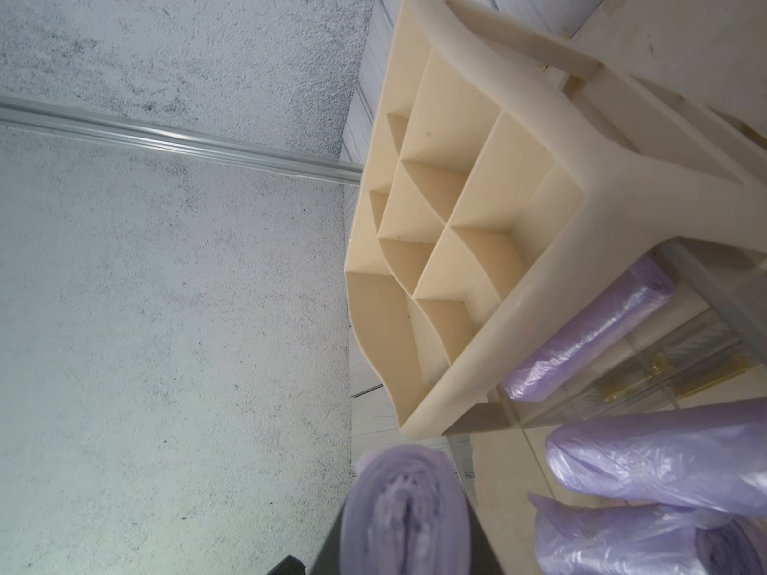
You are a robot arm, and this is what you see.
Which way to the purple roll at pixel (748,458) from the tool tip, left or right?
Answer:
Right
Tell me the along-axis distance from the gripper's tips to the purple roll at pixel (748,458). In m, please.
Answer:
0.011 m
